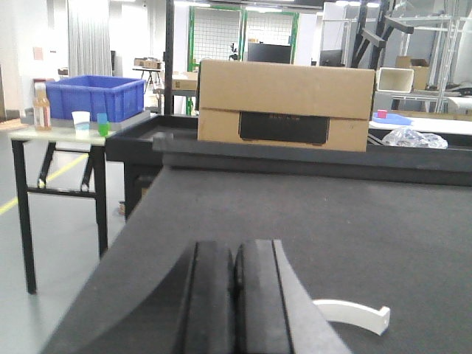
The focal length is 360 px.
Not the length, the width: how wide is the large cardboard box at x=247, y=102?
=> 8.5 inches
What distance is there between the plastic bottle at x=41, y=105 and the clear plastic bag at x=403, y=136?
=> 62.8 inches
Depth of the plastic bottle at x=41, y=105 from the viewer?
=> 57.4 inches
